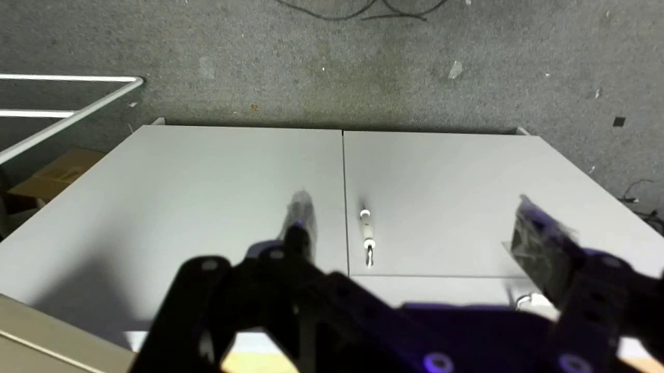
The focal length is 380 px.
Q: Is the surface at (x=609, y=289) in front of the surface at (x=545, y=20), as seen from the camera?
A: yes
Q: Can you tell if the surface at (x=224, y=33) is more than 2000 mm away from the camera?
A: no
Q: Let me know the depth of the surface at (x=346, y=69).
A: 1099 mm
Q: Given 600 mm, is the surface at (x=197, y=30) nearer the camera than that?
A: no
